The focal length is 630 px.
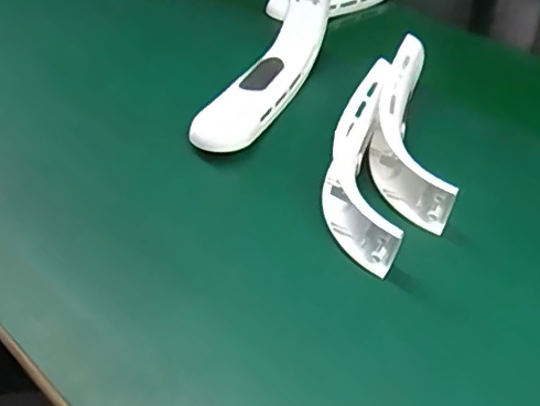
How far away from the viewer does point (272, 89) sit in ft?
1.760

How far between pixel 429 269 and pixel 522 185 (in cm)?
11.7

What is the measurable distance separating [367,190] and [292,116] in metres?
0.140

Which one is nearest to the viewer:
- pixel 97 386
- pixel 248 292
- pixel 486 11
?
pixel 97 386

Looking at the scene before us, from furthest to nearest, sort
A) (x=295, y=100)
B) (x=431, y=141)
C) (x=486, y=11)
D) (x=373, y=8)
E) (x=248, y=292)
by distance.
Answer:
1. (x=486, y=11)
2. (x=373, y=8)
3. (x=295, y=100)
4. (x=431, y=141)
5. (x=248, y=292)

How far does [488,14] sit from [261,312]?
4.321 feet

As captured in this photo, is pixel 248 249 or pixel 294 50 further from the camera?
pixel 294 50

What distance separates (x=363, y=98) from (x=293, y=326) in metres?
0.181

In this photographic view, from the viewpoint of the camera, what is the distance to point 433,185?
0.412 meters

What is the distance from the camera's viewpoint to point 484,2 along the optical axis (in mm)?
1461

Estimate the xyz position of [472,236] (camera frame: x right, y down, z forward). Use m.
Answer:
(0.139, 0.023, 0.429)

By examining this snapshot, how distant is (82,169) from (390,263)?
1.349 ft

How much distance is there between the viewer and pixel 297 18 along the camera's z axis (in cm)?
58.4

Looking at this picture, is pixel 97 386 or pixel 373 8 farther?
pixel 373 8

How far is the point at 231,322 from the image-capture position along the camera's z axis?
1.268 ft

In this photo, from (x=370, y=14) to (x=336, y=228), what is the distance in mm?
367

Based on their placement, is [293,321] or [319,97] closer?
[293,321]

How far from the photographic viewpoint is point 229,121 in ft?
1.636

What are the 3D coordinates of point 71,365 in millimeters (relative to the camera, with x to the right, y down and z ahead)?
(-114, 93, 372)

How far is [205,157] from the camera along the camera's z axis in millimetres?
502

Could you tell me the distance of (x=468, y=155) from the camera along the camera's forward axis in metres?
0.476

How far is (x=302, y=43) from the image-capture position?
22.71 inches

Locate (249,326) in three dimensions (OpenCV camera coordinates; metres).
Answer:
(-0.012, 0.074, 0.383)
